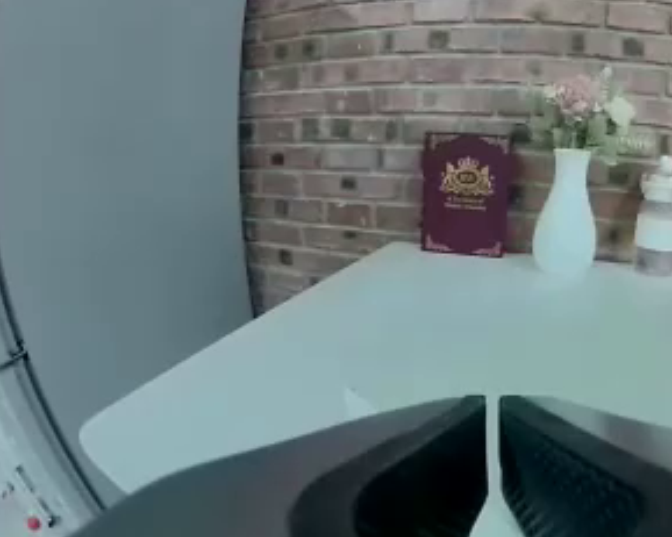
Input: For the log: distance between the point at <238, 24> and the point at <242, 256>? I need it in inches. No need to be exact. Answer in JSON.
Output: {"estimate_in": 20}
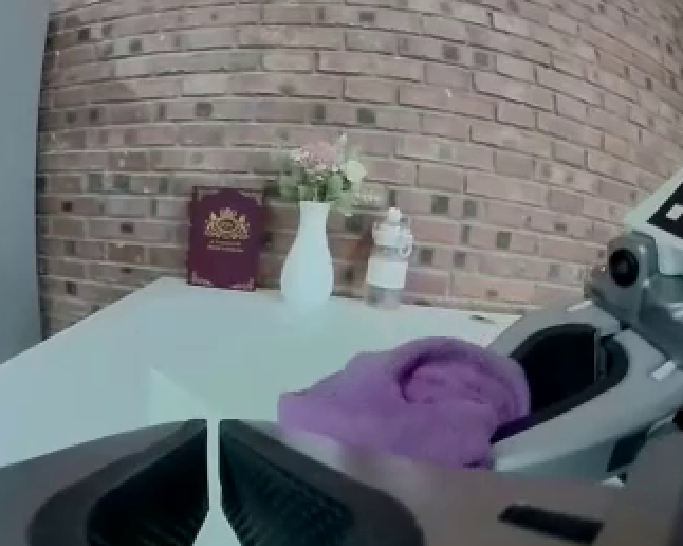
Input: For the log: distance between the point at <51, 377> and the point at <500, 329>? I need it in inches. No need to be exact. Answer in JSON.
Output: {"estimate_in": 31}
